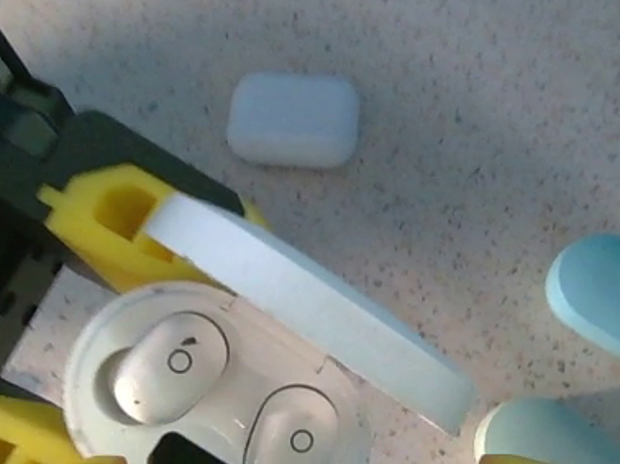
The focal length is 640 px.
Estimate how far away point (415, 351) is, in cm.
8.9
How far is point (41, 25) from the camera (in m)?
0.336
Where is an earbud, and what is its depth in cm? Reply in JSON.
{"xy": [179, 359], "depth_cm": 11.0}
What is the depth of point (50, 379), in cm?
27.8
